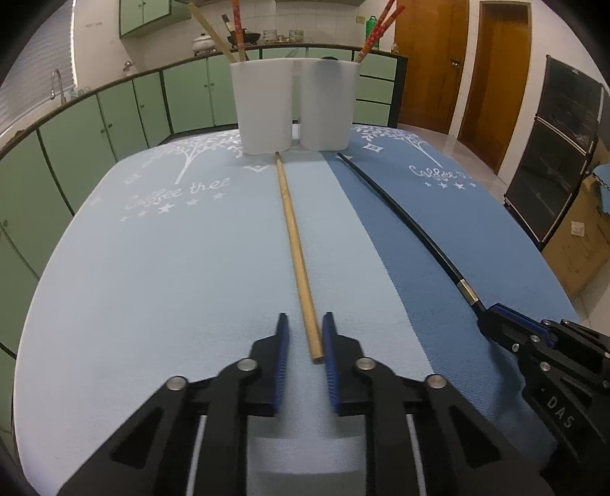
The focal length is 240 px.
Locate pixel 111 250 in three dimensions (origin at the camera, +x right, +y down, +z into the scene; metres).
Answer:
(-0.178, -0.008, 0.160)

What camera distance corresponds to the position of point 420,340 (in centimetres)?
12.0

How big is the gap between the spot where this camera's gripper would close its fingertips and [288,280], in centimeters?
2.9

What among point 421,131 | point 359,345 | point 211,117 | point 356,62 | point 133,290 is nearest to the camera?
point 359,345

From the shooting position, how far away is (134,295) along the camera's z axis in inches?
5.26

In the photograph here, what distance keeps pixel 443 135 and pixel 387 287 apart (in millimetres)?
2941

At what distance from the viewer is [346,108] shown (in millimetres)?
236

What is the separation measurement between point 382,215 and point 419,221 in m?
0.036

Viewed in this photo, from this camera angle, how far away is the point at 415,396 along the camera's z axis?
64 millimetres

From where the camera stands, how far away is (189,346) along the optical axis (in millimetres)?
115

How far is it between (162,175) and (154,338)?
0.720ft

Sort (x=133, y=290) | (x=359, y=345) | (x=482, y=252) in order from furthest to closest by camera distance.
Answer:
(x=482, y=252) → (x=133, y=290) → (x=359, y=345)

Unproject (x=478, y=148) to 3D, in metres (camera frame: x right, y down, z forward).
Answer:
(1.942, -1.242, 1.851)

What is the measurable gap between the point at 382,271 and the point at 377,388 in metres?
0.098

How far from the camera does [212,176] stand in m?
0.234

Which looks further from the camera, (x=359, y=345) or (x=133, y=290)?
(x=133, y=290)

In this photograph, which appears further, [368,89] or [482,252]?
[368,89]

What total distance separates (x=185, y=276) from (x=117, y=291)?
0.062 meters

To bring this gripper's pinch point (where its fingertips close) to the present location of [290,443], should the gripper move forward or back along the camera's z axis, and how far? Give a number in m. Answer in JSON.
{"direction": "back", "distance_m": 0.045}

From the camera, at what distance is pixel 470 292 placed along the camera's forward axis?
0.445ft

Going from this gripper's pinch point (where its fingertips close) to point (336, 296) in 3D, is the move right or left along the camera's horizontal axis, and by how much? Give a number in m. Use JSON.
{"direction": "right", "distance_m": 0.019}

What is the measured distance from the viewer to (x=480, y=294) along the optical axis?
0.139 metres

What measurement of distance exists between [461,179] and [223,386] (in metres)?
0.347

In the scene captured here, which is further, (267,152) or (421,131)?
(421,131)

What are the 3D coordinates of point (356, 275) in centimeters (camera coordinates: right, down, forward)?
(3.4, 1.0, 15.1)

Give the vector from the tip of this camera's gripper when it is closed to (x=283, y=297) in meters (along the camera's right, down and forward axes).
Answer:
(-0.013, -0.012, 0.009)

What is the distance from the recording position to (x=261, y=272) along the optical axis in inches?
5.94
